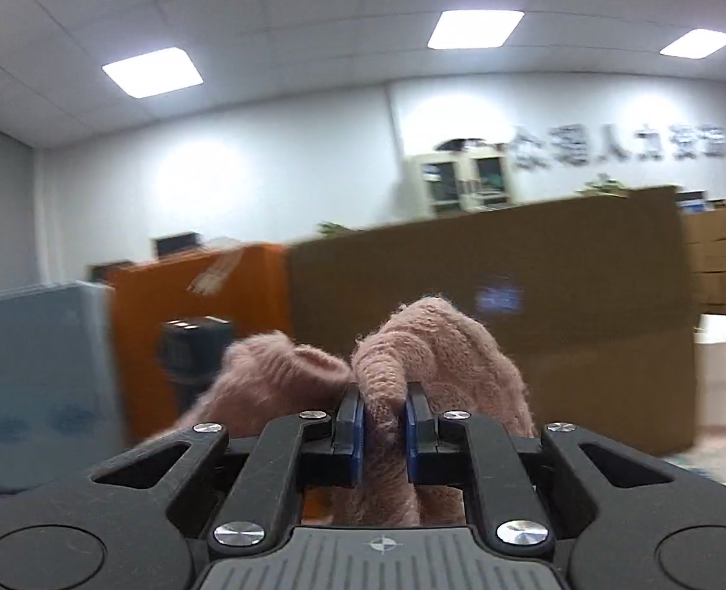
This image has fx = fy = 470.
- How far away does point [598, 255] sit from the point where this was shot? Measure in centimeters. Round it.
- 42 cm
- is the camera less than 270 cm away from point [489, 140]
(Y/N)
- N
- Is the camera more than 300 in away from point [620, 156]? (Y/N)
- N
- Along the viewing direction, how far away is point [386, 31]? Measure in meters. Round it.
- 3.10 m
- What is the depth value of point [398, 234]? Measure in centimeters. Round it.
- 44 cm
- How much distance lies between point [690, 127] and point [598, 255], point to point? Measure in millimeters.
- 5053 mm
